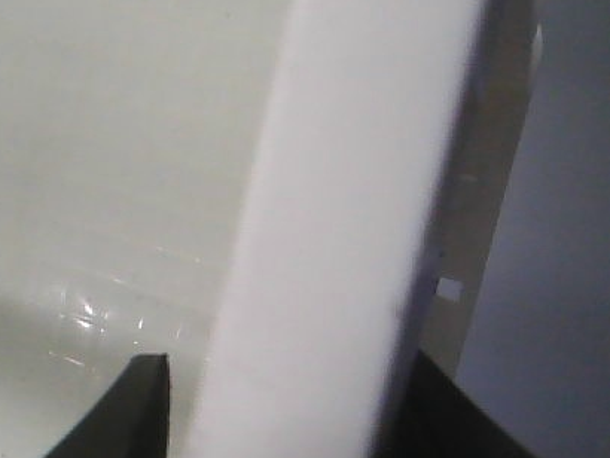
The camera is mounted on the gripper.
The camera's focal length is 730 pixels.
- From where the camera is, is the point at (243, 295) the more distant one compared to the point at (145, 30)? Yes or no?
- no
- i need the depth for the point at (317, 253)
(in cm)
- 7.8 centimeters
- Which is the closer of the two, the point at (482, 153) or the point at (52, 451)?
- the point at (52, 451)
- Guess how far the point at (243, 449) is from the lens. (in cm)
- 7.7 centimeters
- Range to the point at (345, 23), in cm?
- 7.8 centimeters
